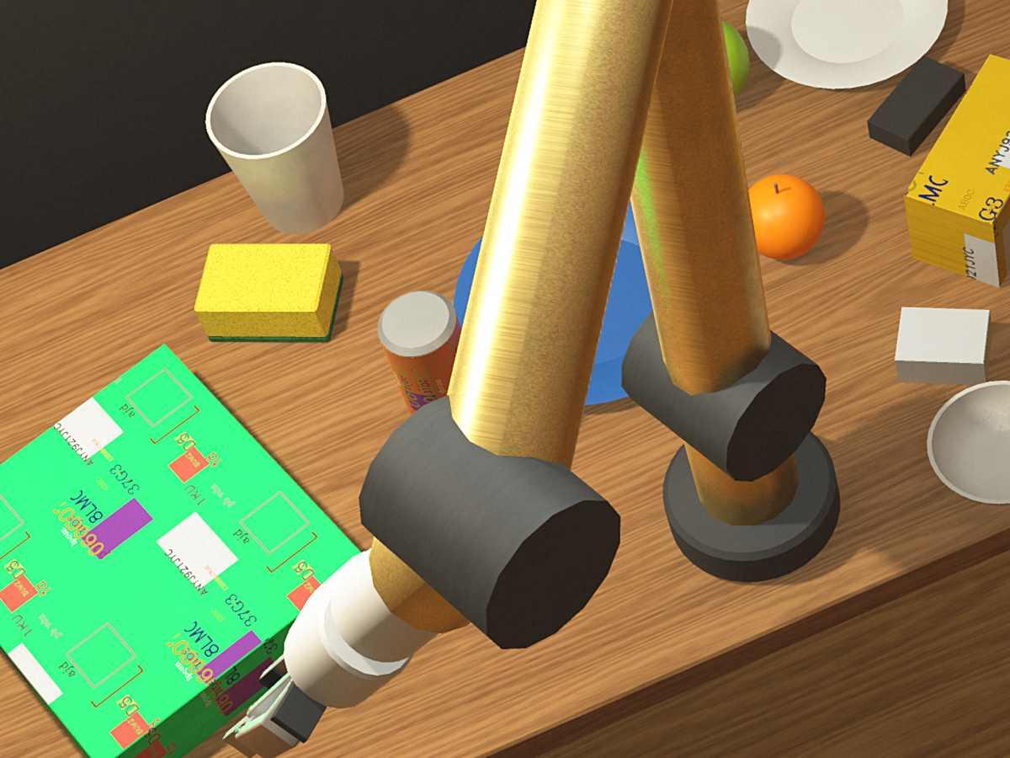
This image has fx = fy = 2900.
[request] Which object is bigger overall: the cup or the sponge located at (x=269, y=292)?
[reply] The cup
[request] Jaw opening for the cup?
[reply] 0.08 m
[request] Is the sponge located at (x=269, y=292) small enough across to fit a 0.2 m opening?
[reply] Yep
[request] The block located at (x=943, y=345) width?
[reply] 0.06 m
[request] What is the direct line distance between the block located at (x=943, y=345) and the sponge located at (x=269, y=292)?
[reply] 0.48 m
